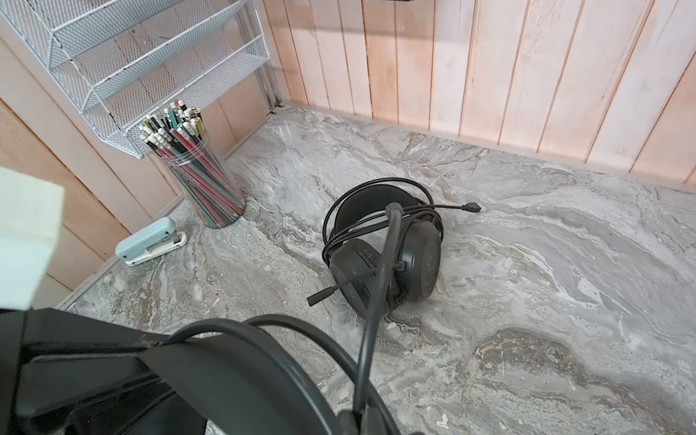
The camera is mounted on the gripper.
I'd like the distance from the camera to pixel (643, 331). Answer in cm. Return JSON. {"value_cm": 37.0}
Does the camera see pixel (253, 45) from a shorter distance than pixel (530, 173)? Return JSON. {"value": false}
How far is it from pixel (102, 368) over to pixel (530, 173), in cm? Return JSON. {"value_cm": 59.6}
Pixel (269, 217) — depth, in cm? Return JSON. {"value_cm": 60.1}
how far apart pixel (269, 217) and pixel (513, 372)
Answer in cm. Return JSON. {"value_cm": 43.6}
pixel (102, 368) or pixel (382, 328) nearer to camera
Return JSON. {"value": "pixel (102, 368)"}
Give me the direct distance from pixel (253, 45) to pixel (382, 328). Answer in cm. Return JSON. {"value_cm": 54.7}
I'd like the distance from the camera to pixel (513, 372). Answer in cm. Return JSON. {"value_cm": 36.8}
